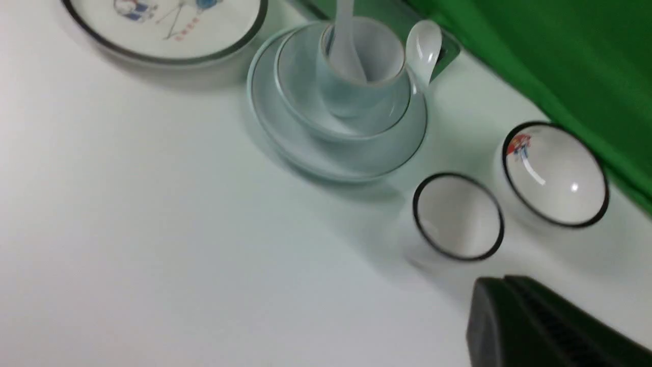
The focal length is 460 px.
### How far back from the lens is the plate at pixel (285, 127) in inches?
16.5 inches

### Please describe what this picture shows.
The picture shows a white surface holding a stack of pale dishes topped by a cup, along with spoons and several white, dark-rimmed pieces of tableware, with green material at the upper right and a dark gripper part at the lower right.

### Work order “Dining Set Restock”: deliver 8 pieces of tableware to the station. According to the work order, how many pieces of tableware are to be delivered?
8 pieces

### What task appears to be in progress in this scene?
Sorting or stacking tableware

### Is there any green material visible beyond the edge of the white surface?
Yes, green material is visible there.

